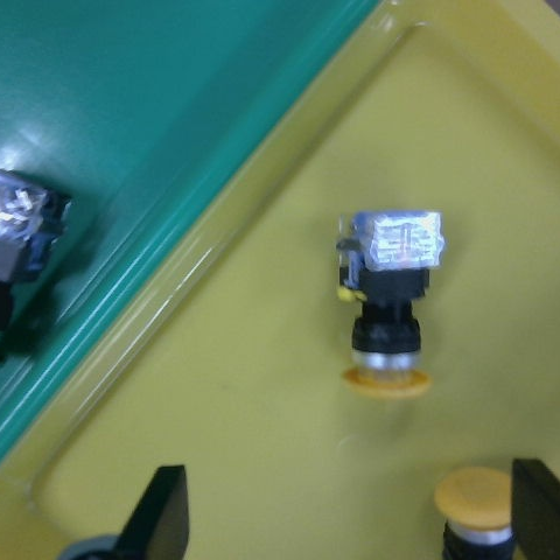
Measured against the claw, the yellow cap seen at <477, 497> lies right.
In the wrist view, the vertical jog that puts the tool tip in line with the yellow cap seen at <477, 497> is 4.2 centimeters down.
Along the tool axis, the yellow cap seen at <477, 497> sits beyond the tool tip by 6.5 centimeters.
